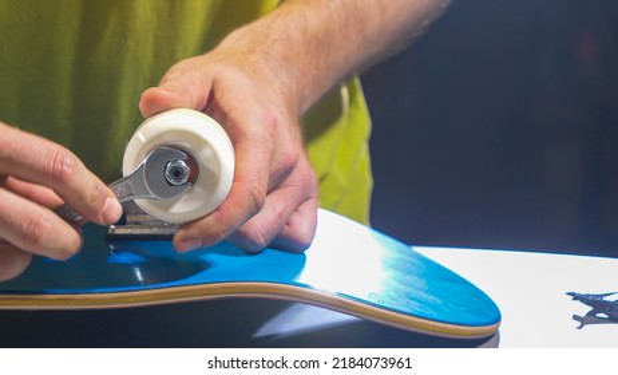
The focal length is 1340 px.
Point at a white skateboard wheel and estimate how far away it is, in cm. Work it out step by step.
Position in the image: (194, 145)
Edges: (166, 111), (206, 214)
Span in pixels = √((206 - 166)² + (214 - 111)²) = 110 px
Real span ≈ 5.3 cm
Depth = focal length · real span / span in pixels = 1340 · 5.3 / 110 = 64.6 cm
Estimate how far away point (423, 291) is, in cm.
71.6
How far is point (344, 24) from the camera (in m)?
0.867
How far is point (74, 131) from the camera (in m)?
0.828
